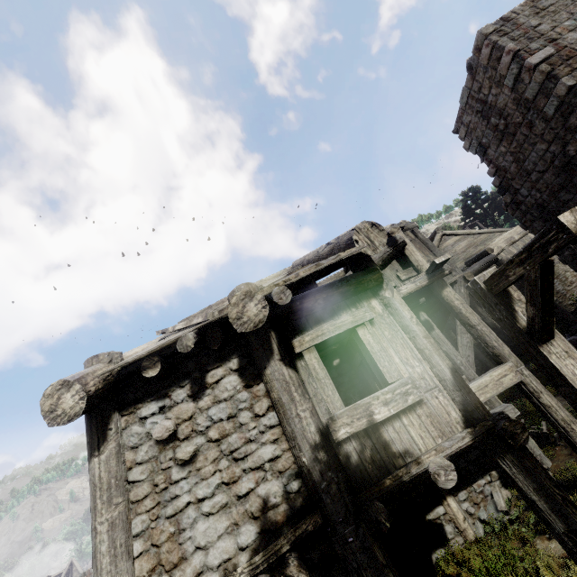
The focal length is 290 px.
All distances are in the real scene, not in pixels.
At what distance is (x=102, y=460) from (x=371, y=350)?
13.1ft

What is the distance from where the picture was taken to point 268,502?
11.5 feet

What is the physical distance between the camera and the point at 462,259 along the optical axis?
61.8 feet

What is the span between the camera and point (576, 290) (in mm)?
16766

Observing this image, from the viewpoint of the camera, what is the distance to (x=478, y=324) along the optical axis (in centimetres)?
687

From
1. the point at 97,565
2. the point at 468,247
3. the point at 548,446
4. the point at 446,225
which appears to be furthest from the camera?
the point at 446,225

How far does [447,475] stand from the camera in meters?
3.46

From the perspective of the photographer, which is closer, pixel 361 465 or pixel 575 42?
pixel 361 465

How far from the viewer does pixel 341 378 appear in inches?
344

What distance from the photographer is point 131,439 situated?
4031 millimetres

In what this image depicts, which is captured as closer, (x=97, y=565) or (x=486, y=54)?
(x=97, y=565)

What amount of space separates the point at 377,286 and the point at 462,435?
2.38 meters

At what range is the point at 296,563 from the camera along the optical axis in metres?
3.04

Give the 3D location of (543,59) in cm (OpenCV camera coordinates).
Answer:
(763, -688, 865)

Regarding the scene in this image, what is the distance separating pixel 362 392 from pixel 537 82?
429 inches

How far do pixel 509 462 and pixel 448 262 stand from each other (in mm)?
7865

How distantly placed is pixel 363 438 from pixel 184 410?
100 inches

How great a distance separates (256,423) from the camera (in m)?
3.97

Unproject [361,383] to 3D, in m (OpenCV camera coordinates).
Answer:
(2.19, 2.84, 8.60)

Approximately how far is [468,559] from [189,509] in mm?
6459

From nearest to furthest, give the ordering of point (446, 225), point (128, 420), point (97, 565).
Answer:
point (97, 565), point (128, 420), point (446, 225)

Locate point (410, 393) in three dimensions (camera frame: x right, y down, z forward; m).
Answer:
(1.69, 1.45, 3.98)

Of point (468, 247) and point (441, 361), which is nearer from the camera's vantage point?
point (441, 361)
